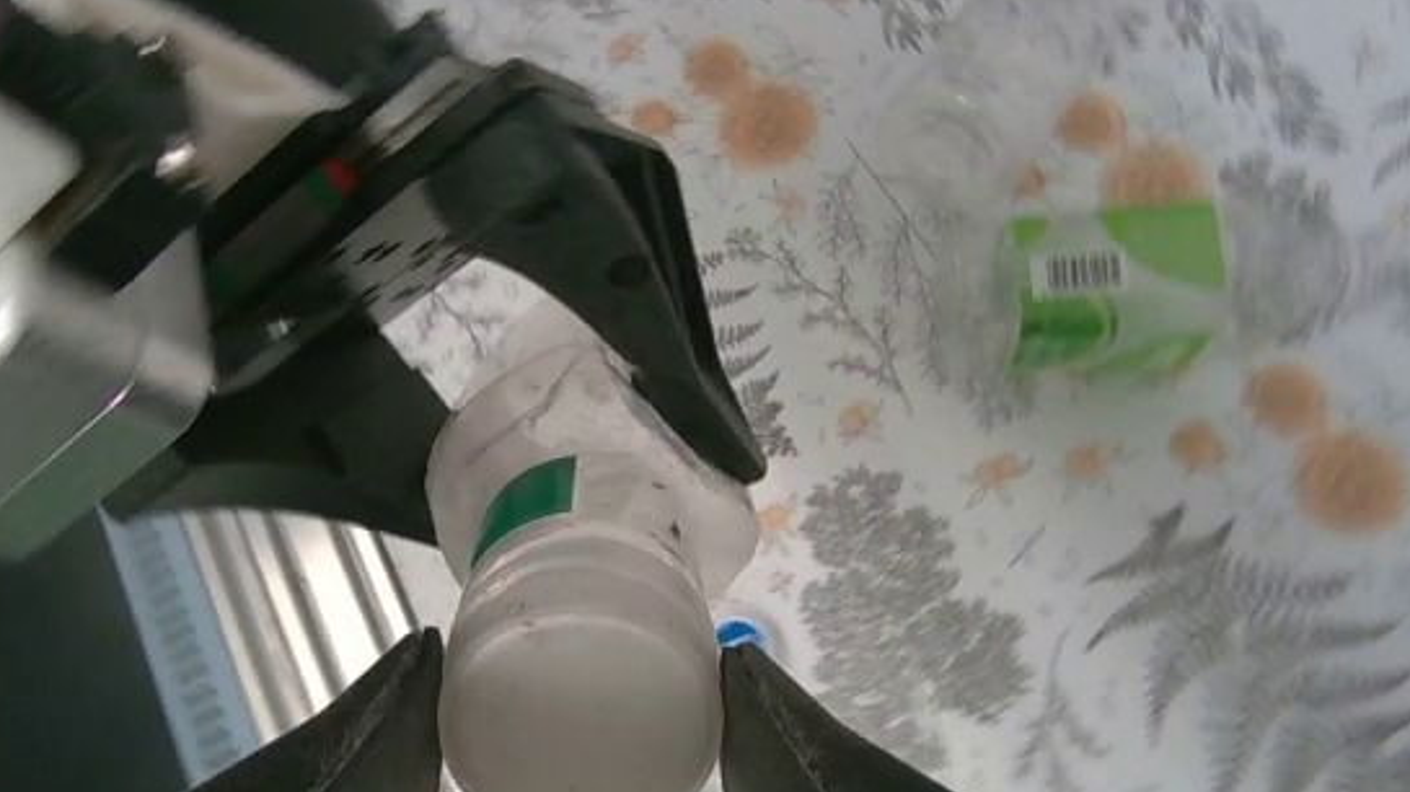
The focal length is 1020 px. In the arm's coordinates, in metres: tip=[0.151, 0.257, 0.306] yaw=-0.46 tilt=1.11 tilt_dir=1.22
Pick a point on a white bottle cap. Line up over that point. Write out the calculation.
White bottle cap: at (580, 697)
Spot straight below the gripper: (583, 657)
Gap right in the image ≈ 0.003 m
Gap up in the image ≈ -0.008 m
Image right, in the arm's axes = (cos(yaw), sin(yaw)) = (cos(-0.46), sin(-0.46)) = (0.896, -0.444)
Image up, in the arm's axes = (-sin(yaw), cos(yaw)) = (0.444, 0.896)
Move = gap right × image right + gap up × image up = 0.003 × (0.896, -0.444) + (-0.008) × (0.444, 0.896) = (-0.001, -0.009) m
New position = tip + move = (0.151, 0.257) + (-0.001, -0.009) = (0.150, 0.248) m
Distance to move = √((-0.001)² + (-0.009)²) = 0.009 m
Already lined up (within 0.02 m)? 0.009 < 0.02, so yes
